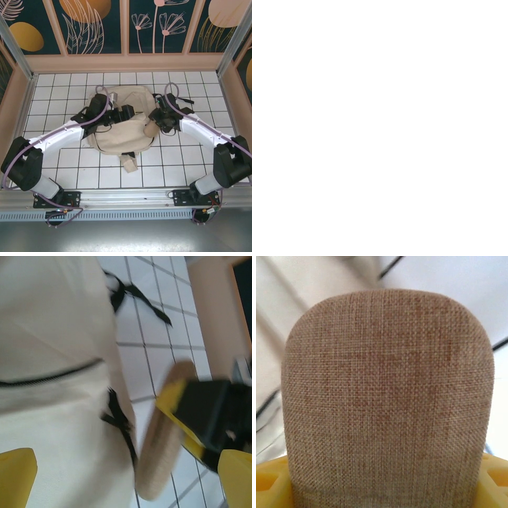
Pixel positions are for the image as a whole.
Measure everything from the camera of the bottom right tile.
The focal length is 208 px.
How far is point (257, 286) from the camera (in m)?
0.185
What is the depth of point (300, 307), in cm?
17.8
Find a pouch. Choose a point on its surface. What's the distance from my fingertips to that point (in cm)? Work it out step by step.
Where the fingertips would meet: pixel (381, 460), depth ~ 9.3 cm
Pouch: pixel (387, 392), depth ~ 5.2 cm
Ahead = object depth - fingertip depth = 5.2 - 9.3 = -4.1 cm
Right of the fingertips ~ 0.1 cm
Down from the fingertips ~ -3.2 cm
Straight-line distance = sqrt(ahead**2 + right**2 + down**2) = sqrt((-4.1)**2 + 0.1**2 + (-3.2)**2) = 5.2 cm
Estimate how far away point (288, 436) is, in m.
0.058
